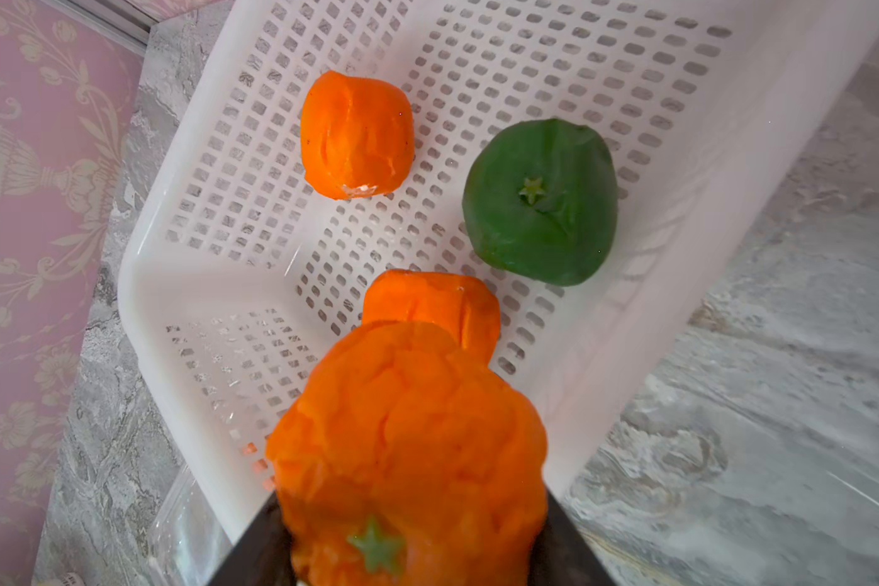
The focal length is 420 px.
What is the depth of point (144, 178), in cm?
48.3
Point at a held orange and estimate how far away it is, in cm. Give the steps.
Pixel: (408, 432)
Edges: (294, 403), (527, 570)
Size in pixels = sqrt((527 - 294)^2 + (570 - 403)^2) = 287 px
True size: about 5.2 cm
Depth = focal length * true size / size in pixels = 420 * 5.2 / 287 = 7.6 cm
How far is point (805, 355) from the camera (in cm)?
18.0
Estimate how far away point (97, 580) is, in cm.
41.2
